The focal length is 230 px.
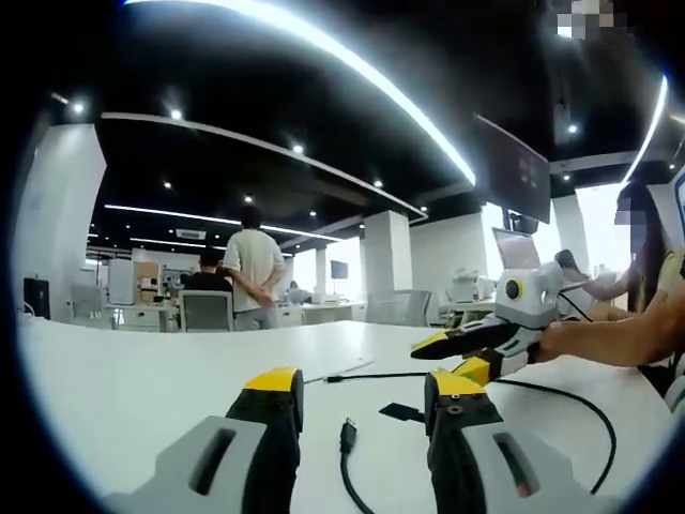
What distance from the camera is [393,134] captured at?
8.451 feet

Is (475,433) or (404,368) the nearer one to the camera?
(475,433)

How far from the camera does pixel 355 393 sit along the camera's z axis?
0.321 m

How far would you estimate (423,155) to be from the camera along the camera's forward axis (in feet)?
9.866

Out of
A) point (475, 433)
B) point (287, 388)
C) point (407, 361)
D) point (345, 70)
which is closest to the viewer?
point (475, 433)

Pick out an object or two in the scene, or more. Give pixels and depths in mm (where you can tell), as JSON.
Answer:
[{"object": "black charging cable", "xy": [583, 402]}, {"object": "standing person", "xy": [255, 267], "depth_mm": 1521}, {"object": "white desk", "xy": [139, 387]}, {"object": "small black Velcro strap", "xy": [401, 411], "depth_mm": 253}]

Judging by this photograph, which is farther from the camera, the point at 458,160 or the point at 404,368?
the point at 458,160

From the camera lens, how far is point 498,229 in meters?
0.807

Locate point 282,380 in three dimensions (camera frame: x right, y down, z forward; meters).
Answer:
(-0.035, 0.051, 0.086)

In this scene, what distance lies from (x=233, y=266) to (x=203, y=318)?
46.6cm

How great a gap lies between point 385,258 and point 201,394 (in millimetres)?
4261

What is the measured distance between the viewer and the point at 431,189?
3932 millimetres

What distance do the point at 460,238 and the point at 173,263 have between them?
24.836ft

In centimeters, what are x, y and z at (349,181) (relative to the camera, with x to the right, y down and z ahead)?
(-19.2, -139.7, 362.5)

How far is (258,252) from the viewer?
5.087 ft

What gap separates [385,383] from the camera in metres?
0.356

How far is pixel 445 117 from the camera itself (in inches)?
83.81

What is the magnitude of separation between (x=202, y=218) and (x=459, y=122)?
5.365 metres
